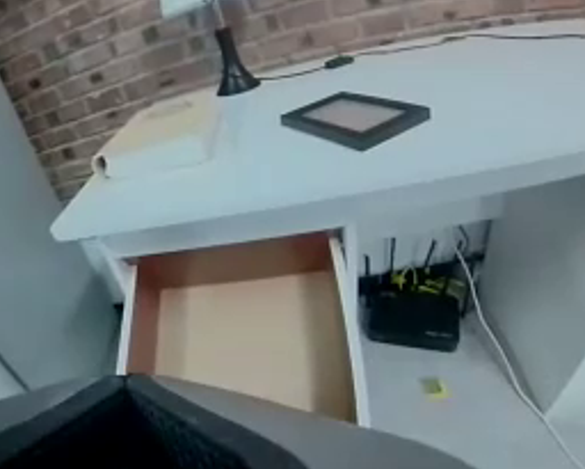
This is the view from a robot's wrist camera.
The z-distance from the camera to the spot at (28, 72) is twenty-seven inches.
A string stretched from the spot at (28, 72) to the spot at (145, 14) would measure fifteen inches.
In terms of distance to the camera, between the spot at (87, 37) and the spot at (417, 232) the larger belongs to the spot at (417, 232).
